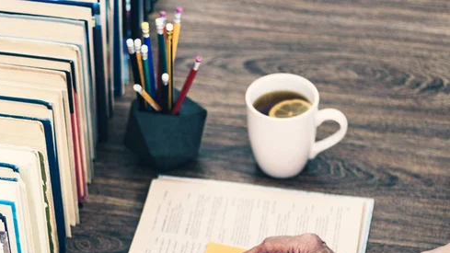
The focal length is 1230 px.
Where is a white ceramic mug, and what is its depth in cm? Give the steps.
Position in the image: (288, 132)
Opposite edges: (282, 74), (294, 175)
Size in pixels = √((294 - 282)² + (175 - 74)²) = 102 px
True size ≈ 11.7 cm
Distance from the camera = focal length × true size / size in pixels = 1230 × 11.7 / 102 = 141.1 cm
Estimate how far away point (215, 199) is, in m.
1.417
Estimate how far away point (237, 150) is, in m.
1.480
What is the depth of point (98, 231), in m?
1.392
